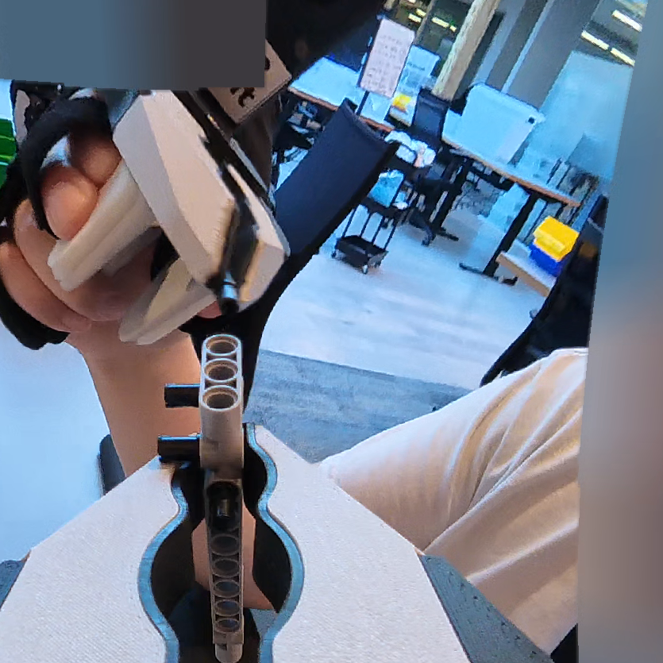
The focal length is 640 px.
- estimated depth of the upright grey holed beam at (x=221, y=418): 11 cm
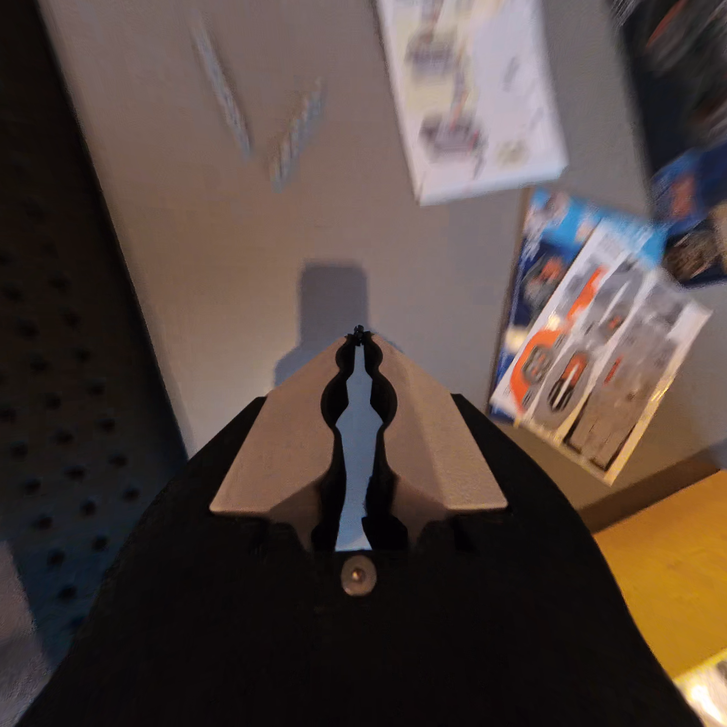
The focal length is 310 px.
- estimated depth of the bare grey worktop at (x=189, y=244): 21 cm
